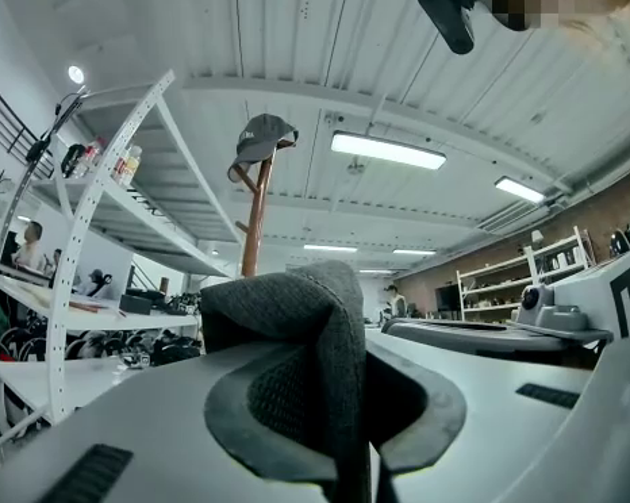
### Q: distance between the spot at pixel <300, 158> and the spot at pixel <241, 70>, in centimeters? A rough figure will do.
122 centimeters

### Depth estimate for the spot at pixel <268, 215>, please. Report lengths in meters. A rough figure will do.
3.80 meters

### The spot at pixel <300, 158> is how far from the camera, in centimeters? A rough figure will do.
237 centimeters

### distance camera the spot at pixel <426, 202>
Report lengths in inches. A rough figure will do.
123 inches

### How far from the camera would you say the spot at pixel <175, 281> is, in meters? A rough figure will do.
4.52 meters

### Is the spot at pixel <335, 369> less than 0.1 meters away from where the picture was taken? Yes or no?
yes

